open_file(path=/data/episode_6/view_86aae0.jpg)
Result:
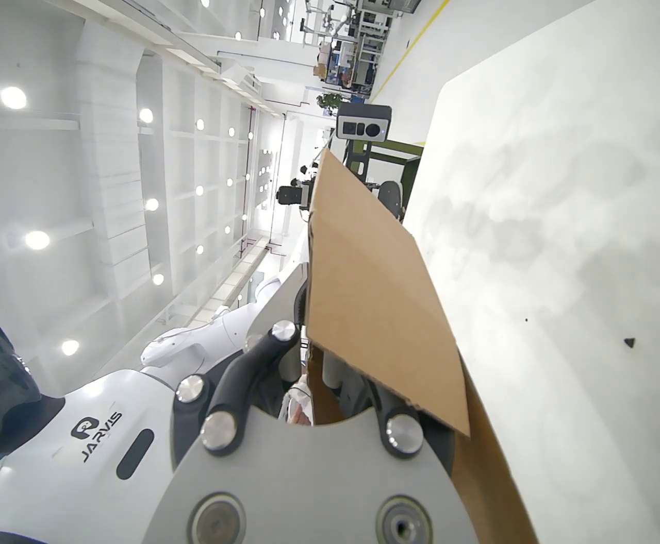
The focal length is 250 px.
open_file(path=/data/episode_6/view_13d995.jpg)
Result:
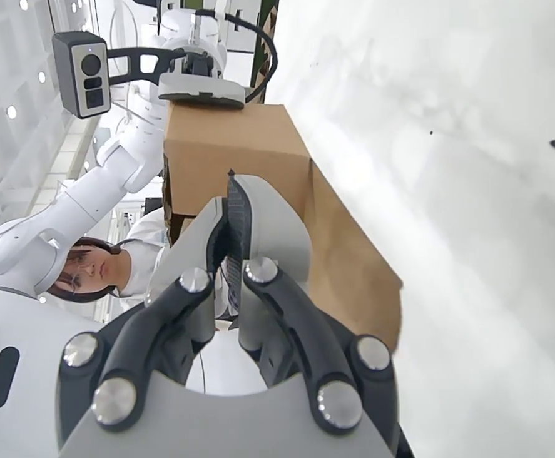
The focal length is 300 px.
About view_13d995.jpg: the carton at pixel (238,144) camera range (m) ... 0.16
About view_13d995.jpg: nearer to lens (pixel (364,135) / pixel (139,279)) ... pixel (364,135)
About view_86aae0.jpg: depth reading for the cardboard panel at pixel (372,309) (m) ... 0.09
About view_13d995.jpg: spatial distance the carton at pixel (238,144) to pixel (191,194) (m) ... 0.04
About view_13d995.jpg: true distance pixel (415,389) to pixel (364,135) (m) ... 0.28
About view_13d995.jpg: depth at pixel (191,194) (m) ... 0.17
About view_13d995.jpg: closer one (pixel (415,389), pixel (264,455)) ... pixel (264,455)
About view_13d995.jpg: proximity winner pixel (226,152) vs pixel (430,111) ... pixel (226,152)
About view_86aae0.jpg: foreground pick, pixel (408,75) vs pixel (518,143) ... pixel (518,143)
